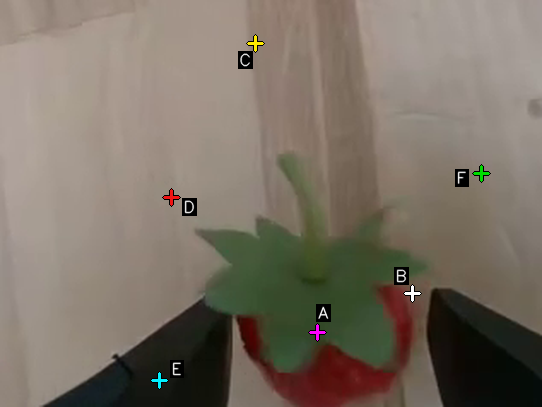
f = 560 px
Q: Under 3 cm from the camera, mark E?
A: No.
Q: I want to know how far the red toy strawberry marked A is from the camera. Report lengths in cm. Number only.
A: 9.5
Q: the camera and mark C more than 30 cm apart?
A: No.
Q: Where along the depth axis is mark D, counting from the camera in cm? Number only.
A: 13.0
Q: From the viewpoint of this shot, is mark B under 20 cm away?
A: Yes.
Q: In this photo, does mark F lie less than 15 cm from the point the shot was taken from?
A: Yes.
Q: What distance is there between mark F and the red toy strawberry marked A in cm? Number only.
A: 4.8
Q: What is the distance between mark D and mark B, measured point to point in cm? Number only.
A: 5.8
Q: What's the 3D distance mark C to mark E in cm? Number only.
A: 8.1
